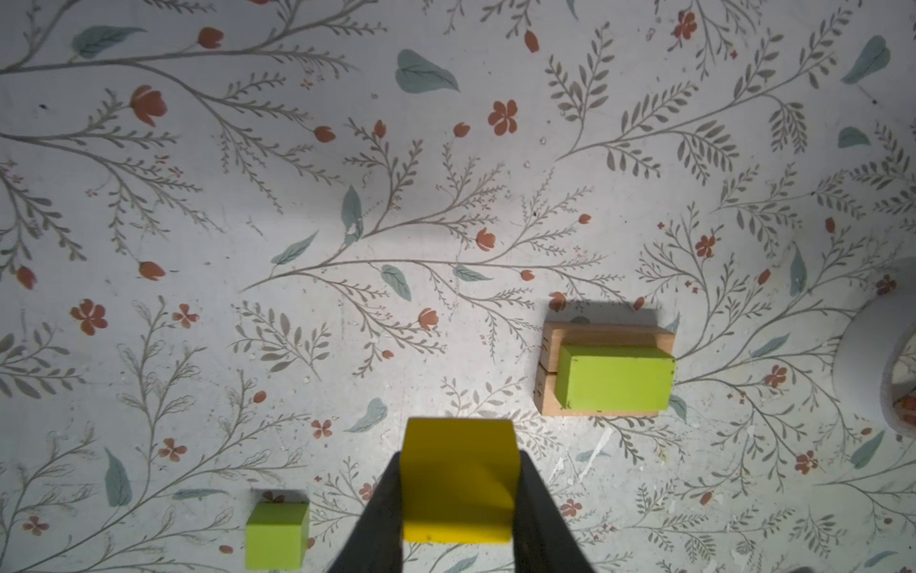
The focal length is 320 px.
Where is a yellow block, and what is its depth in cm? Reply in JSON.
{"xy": [459, 456], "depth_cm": 8.2}
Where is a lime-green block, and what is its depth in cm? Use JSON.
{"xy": [608, 378], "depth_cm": 17.3}
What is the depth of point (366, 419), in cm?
19.3
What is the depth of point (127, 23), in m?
0.146
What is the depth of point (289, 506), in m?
0.195
